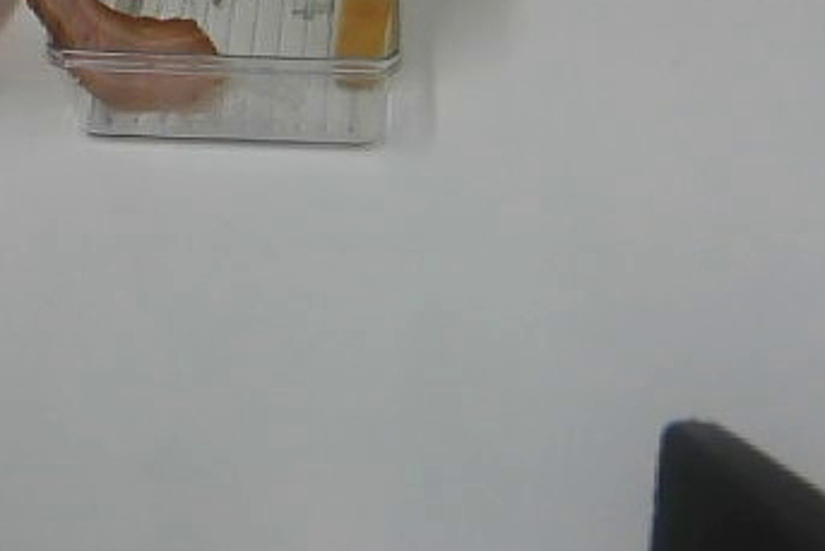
fingers to the bacon strip at x=80, y=22 forward along the tool axis (centimetres): 34.4
the bacon strip at x=80, y=22 lateral offset from the gripper axis (centimetres; count right as positive): -6.4
